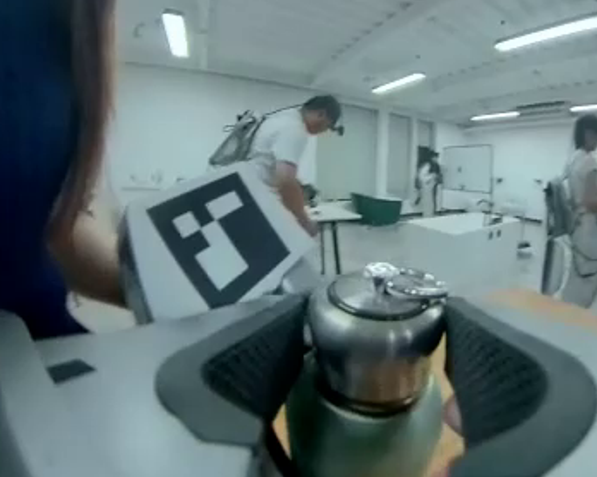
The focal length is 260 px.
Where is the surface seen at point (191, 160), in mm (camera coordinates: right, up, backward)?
(-1792, 1181, -4163)

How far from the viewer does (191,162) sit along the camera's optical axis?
164.20 inches

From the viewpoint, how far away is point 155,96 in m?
3.74

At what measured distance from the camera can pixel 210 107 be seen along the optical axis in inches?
157.89

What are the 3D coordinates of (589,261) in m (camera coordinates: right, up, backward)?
(1.557, -0.263, -0.908)

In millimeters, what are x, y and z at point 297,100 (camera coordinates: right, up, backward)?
(-116, 2459, -4311)

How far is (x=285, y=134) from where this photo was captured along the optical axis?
4.207ft

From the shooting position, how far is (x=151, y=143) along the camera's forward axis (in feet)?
12.80

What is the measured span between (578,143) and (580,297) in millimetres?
944

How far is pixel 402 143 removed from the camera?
15.867 ft

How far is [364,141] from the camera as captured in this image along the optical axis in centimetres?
480.3

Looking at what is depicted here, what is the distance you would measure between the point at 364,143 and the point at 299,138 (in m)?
3.99

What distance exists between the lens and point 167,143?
13.008 ft

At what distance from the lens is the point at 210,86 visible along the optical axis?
3.92m
